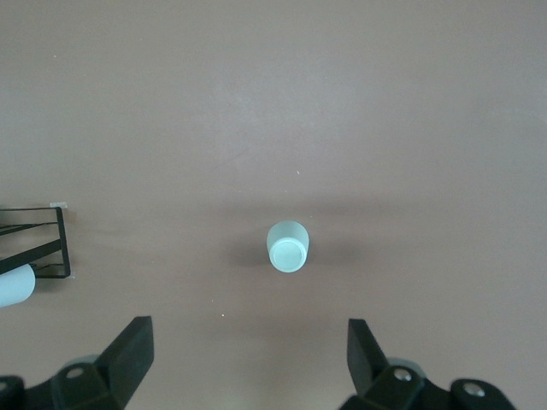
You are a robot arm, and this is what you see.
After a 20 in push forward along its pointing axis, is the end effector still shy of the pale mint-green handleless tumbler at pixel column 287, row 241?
no
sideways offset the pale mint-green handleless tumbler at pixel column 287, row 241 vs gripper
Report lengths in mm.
right by 32 mm
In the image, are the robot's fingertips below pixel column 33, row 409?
no
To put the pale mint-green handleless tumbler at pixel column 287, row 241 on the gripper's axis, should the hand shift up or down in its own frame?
down
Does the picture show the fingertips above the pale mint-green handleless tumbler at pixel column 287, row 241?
no
